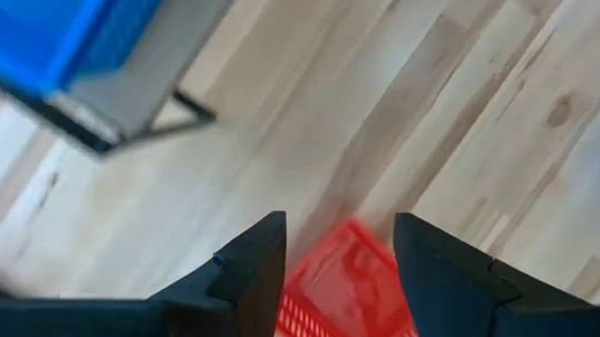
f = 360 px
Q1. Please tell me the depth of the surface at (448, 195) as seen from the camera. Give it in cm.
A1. 35.2 cm

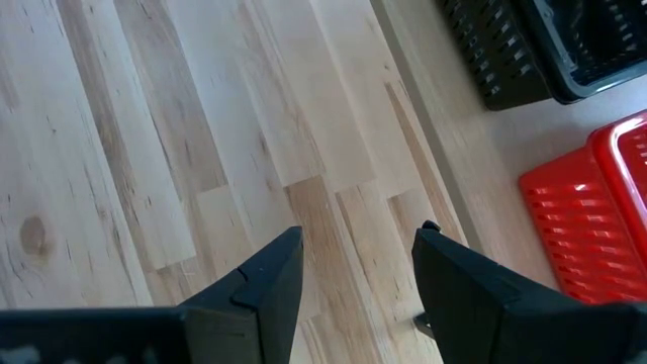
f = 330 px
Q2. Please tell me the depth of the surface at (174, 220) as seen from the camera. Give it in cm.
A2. 27.9 cm

